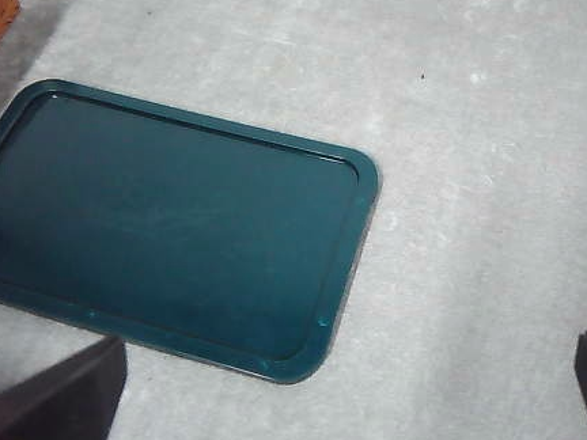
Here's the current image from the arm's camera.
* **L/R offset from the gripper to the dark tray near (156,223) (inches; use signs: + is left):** 5
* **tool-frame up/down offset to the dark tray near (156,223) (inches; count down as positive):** 3
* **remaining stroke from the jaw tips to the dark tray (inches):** 10
